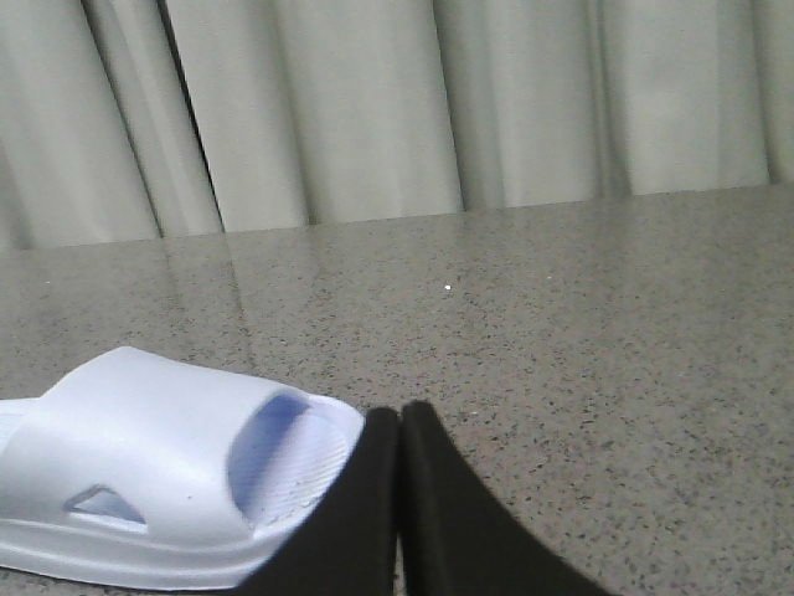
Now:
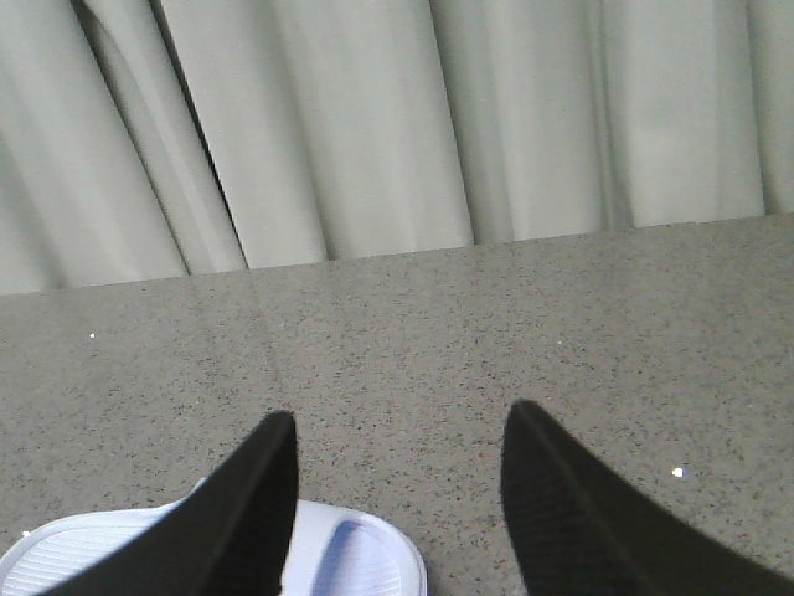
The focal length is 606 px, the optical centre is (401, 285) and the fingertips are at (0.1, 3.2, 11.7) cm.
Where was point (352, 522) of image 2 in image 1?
[298, 402]
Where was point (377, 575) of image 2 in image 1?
[322, 451]
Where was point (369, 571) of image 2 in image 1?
[312, 449]
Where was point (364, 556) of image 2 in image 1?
[309, 437]
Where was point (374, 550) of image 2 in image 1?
[322, 429]
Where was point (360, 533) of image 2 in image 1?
[308, 416]
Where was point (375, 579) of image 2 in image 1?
[319, 454]
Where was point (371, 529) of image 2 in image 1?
[321, 410]
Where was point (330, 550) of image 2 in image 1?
[263, 420]
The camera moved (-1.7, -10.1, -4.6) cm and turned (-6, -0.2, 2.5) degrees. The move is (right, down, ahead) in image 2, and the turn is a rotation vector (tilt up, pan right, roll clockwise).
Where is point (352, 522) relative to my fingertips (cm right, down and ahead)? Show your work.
In image 1: (298, 402)
Lens distortion: small
With the camera's turn undone = (298, 402) rotated by (6, 0.2, -2.5) degrees = (305, 341)
Shift in y = 341 - 522 = -181 px
Pixels from centre = 341 - 285 = 56 px
Depth = (focal length × move down - pixels from centre × move ahead) / shift = (606 × (-10.1) - 56 × (-4.6)) / (-181) = (-6120.6 - (-257.6)) / (-181) = -5863 / (-181) = 32.4 cm
Right of the camera = (x - centre x) × depth / focal length = (352 - 401) × 32.4 / 606 = -2.6 cm
Down from the camera = (y - centre y) × depth / focal length = (522 - 285) × 32.4 / 606 = 12.7 cm
From the fingertips = (right, down, depth) - fingertips = (-2.6, 12.7, 32.4) - (0.1, 3.2, 11.7) = (-2.7, 9.5, 20.7) cm
Would the fingertips close on that exact spot? no
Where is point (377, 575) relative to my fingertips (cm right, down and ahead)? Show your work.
In image 1: (322, 451)
Lens distortion: small
With the camera's turn undone = (322, 451) rotated by (6, 0.2, -2.5) degrees = (332, 388)
Shift in y = 388 - 575 = -187 px
Pixels from centre = 388 - 285 = 103 px
Depth = (focal length × move down - pixels from centre × move ahead) / shift = (606 × (-10.1) - 103 × (-4.6)) / (-187) = (-6120.6 - (-473.8)) / (-187) = -5646.8 / (-187) = 30.2 cm
Right of the camera ≈ -1.2 cm
Down from the camera ≈ 14.3 cm
From the fingertips = (right, down, depth) - fingertips = (-1.2, 14.3, 30.2) - (0.1, 3.2, 11.7) = (-1.3, 11.1, 18.5) cm
Would the fingertips close on that exact spot? no
